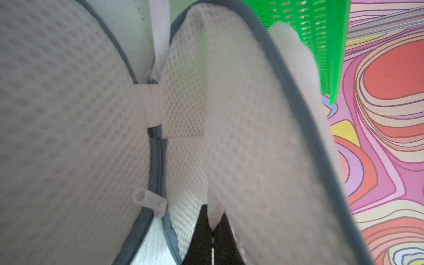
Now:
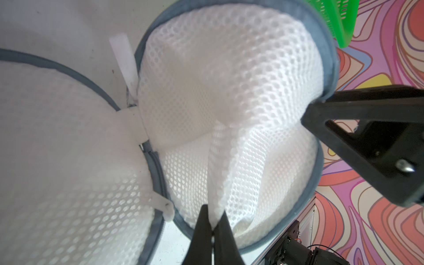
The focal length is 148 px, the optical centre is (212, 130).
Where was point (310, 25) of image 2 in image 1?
moved
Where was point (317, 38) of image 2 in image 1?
moved
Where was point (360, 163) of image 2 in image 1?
moved
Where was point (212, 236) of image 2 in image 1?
on the gripper
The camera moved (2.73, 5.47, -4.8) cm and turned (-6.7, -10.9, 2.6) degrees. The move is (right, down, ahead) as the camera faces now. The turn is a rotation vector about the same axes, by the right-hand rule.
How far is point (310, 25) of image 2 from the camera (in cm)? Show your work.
Match in image 1: it moved, so can't triangulate
Estimated depth ≈ 6.2 cm
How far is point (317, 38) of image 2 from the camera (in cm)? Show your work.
Match in image 1: it moved, so can't triangulate
Estimated depth ≈ 6.6 cm
